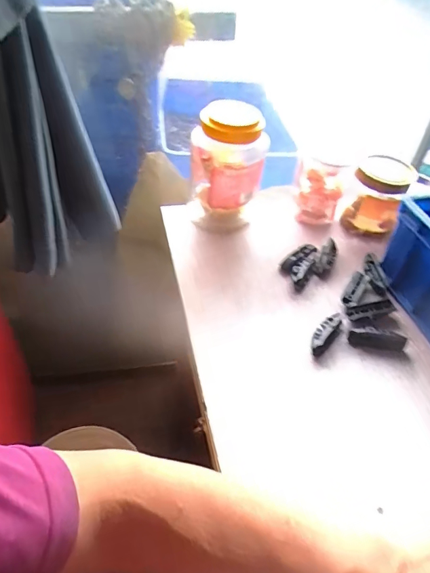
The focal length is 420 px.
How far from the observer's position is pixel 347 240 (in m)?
0.67

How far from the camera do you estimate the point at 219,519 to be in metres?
0.29

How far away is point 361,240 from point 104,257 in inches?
28.38

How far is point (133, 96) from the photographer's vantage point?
35.30 inches

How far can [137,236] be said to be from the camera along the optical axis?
1.08 meters

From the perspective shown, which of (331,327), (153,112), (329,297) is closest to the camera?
(331,327)

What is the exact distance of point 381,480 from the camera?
40.9 centimetres

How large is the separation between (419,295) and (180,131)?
1.16 m

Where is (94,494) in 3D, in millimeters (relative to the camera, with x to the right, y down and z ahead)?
(-78, 135, 269)

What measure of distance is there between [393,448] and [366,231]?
34.9 cm

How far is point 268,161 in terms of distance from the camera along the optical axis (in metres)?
0.95

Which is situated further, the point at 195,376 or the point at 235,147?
the point at 235,147

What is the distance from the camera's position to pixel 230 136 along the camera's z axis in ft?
1.89

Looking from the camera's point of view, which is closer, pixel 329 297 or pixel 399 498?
pixel 399 498

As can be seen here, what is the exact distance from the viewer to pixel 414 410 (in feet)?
1.53

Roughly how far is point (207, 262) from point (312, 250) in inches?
6.13

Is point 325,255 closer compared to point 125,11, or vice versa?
point 325,255

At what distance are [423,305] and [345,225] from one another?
209mm

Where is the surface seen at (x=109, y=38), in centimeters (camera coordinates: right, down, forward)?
(-21.5, -50.5, 85.0)

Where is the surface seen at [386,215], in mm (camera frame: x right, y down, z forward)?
(265, -111, 645)

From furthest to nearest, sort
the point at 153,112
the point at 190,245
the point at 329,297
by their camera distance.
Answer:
the point at 153,112
the point at 190,245
the point at 329,297

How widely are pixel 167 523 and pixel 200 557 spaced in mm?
36

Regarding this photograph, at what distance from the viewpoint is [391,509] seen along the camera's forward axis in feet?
1.28
